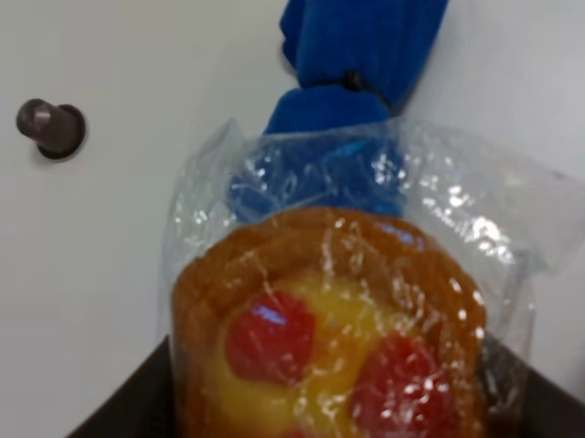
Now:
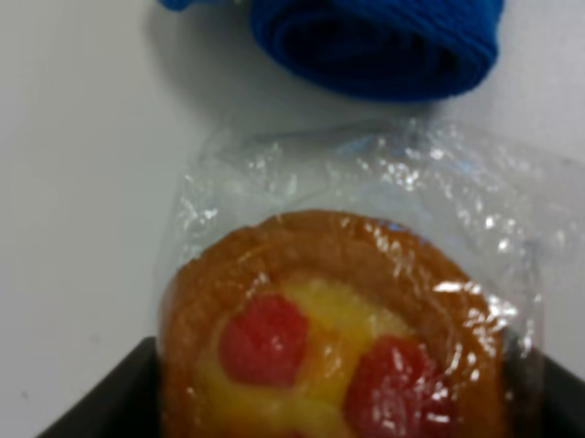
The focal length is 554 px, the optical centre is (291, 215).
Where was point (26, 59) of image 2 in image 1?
[155, 248]
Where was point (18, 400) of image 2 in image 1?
out of view
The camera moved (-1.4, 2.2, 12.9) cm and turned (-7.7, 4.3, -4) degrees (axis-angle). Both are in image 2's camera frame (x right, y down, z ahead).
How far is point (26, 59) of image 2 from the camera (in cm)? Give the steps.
In image 1: (155, 248)
Lens distortion: small
Without the rotation = (155, 248) rotated by (7.7, -4.3, 4) degrees = (110, 162)
Disparity in y = 162 − 59 = 103 px
Pixels from centre = 162 − 215 = -53 px
Depth = (focal length × move down − pixels from centre × move ahead) ÷ disparity = (554 × 2.2 − (-53) × 12.9) ÷ 103 = (1218.8 − (-683.7)) ÷ 103 = 1902.5 ÷ 103 = 18.5 cm
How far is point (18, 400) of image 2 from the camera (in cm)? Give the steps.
In image 1: out of view, so can't triangulate
Estimated depth ≈ 16.8 cm
